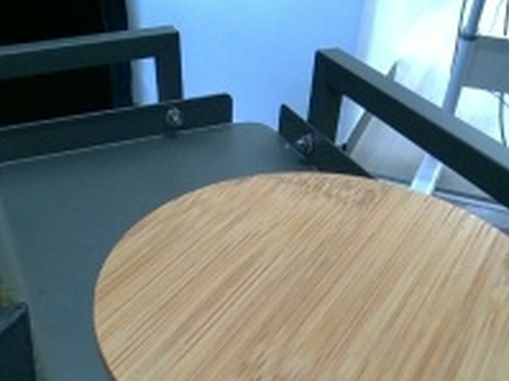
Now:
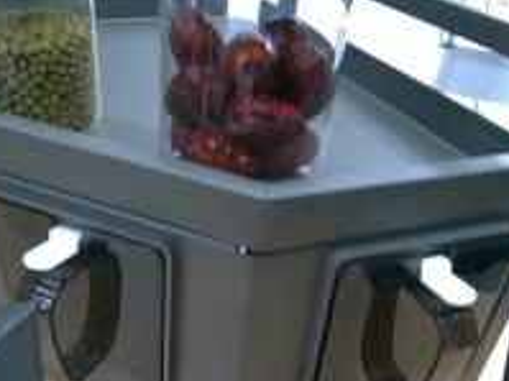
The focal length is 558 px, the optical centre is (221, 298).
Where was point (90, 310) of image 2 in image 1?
out of view
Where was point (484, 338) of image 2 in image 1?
out of view
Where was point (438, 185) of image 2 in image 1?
out of view
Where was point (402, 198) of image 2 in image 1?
out of view
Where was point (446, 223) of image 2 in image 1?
out of view
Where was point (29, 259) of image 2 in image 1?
out of view
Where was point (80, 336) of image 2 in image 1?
out of view
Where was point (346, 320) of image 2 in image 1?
out of view
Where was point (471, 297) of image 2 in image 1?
out of view
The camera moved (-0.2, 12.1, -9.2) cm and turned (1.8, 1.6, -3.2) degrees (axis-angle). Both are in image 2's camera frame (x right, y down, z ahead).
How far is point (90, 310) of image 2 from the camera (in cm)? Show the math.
Same point in image 1: out of view, so can't triangulate
Estimated depth ≈ 21.9 cm
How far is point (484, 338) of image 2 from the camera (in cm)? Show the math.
Same point in image 1: out of view, so can't triangulate
Estimated depth ≈ 26.0 cm
